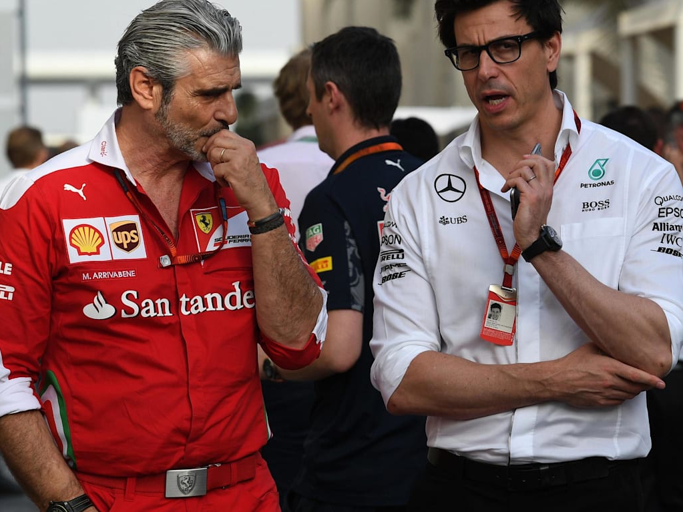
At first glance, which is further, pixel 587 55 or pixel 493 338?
pixel 587 55

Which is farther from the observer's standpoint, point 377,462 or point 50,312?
point 377,462

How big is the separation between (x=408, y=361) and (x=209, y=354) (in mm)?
527

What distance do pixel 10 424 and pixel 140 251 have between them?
0.56m

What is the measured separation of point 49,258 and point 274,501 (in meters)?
1.01

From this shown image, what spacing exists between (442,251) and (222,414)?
2.35 ft

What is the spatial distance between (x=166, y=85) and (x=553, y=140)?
110 cm

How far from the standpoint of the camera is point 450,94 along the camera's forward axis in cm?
6438

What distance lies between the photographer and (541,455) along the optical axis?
5914 millimetres

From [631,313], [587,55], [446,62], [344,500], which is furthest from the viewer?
[446,62]

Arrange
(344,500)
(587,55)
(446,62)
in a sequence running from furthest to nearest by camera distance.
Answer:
(446,62) > (587,55) > (344,500)

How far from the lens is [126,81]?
6.01m

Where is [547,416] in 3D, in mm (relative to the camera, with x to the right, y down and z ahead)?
(502, 393, 5941)

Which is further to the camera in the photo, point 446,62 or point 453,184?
point 446,62

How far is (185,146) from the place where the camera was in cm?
589

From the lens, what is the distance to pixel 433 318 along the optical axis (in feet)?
20.6

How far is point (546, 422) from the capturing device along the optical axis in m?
5.95

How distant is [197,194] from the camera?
613 cm

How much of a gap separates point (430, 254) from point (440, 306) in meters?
0.14

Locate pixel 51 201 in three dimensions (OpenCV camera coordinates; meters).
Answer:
(-0.69, -0.13, 5.79)

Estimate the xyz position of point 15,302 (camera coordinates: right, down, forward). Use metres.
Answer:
(-0.76, 0.11, 5.68)

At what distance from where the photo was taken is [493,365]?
234 inches

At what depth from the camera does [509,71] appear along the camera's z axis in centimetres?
611
